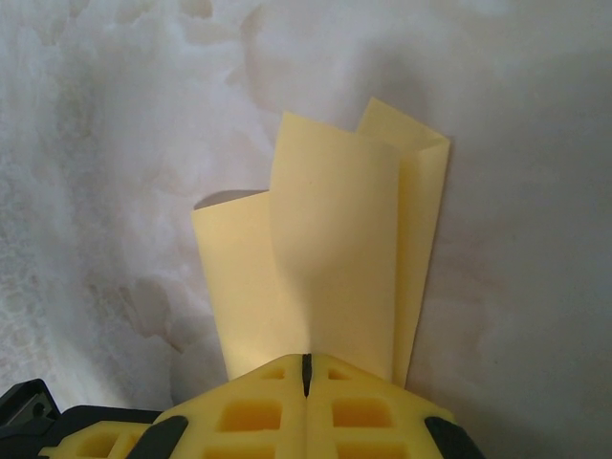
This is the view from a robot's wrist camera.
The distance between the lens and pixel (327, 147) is 3 inches.
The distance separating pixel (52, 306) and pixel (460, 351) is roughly 10 inches.
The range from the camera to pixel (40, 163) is 8 inches.
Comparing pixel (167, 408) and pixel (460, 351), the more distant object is pixel (167, 408).
